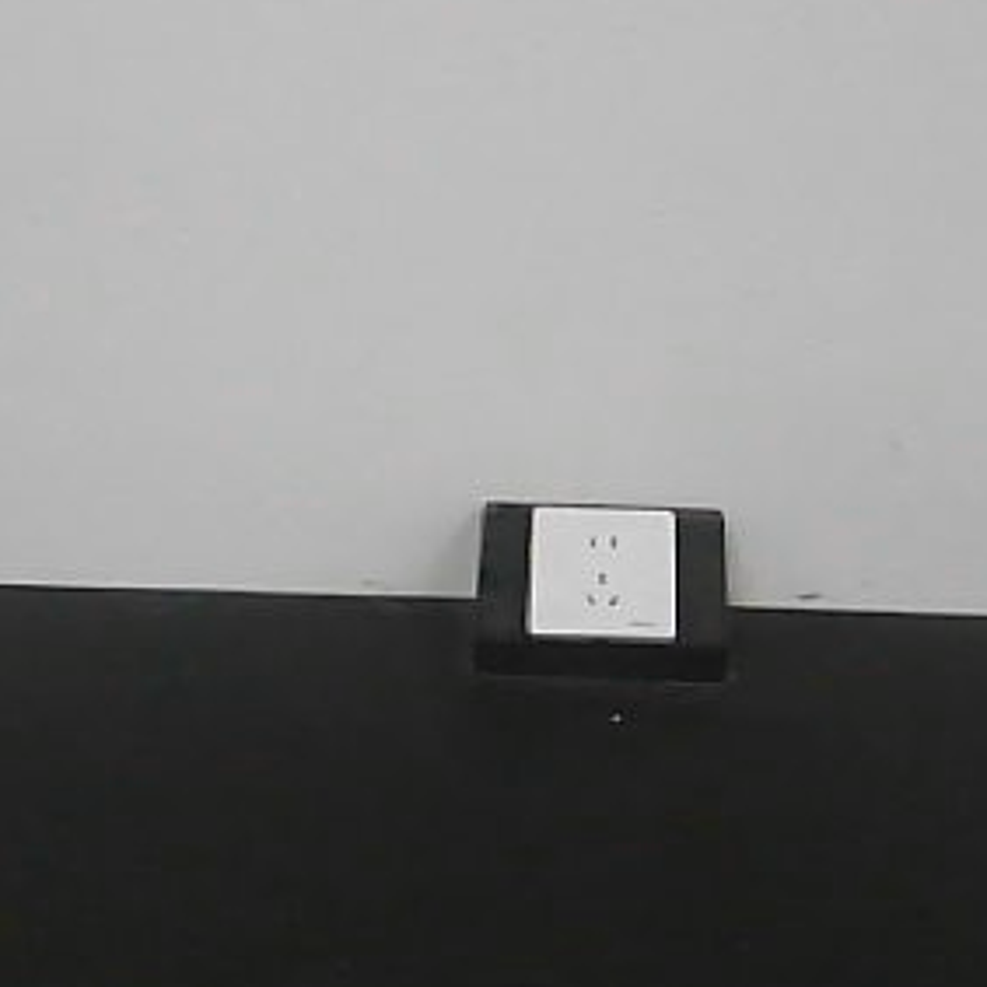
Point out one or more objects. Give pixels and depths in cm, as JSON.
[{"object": "black socket housing box", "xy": [705, 642], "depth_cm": 99.0}]
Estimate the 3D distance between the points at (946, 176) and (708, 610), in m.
0.278
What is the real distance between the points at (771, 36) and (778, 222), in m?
0.102
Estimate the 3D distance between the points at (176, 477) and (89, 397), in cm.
7.2
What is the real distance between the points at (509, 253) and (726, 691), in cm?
28.0
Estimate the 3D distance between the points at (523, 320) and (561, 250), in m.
0.048
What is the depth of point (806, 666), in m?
1.004
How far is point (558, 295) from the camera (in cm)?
100.0
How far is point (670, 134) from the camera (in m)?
0.955
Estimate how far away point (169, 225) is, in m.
0.992
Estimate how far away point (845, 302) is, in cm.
98.2
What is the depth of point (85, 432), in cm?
104.9
